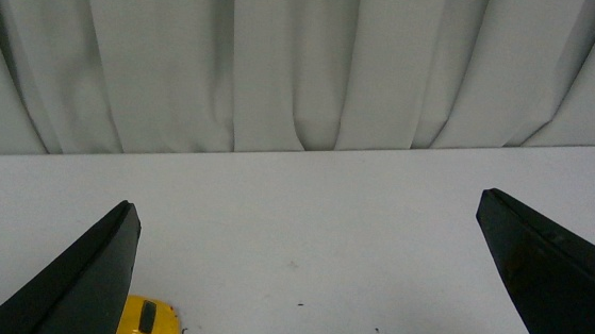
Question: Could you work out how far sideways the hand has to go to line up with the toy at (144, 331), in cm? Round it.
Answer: 9 cm left

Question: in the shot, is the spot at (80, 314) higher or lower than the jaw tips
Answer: lower

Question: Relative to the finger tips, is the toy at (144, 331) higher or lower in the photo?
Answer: lower

